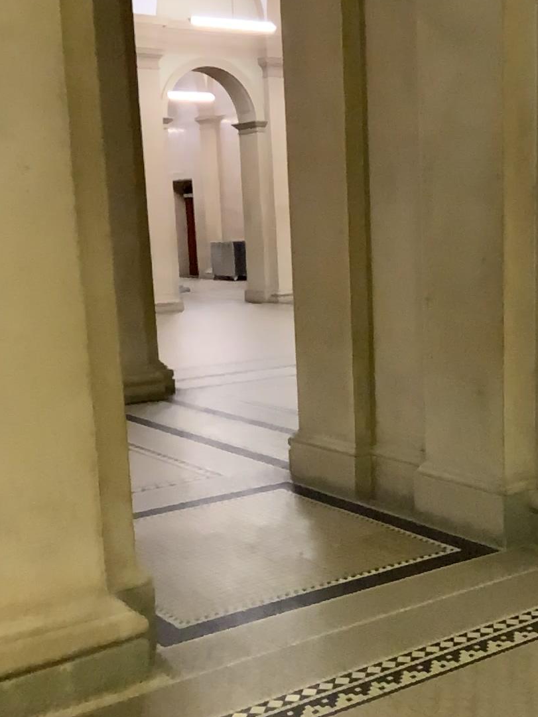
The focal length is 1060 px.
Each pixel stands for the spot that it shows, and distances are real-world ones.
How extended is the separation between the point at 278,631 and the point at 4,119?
190cm

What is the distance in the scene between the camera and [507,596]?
3.86 meters

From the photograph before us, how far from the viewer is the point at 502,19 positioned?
14.4 ft

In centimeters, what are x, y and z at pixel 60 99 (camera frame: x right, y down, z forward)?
(-60, -75, 315)

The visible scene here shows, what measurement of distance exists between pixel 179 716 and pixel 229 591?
1.05m

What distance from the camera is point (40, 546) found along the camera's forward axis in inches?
128

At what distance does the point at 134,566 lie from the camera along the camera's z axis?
3636 mm

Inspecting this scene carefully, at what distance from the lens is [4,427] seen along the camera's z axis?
3159mm

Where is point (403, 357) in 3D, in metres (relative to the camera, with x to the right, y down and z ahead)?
(0.63, 0.00, 4.97)

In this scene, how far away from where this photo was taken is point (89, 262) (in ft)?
10.7

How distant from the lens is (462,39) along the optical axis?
452 cm

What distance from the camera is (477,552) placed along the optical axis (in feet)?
14.5

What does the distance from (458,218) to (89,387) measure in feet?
6.72

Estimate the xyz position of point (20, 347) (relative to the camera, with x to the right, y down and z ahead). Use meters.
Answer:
(-0.73, -0.03, 3.17)

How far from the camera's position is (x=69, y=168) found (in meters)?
3.18
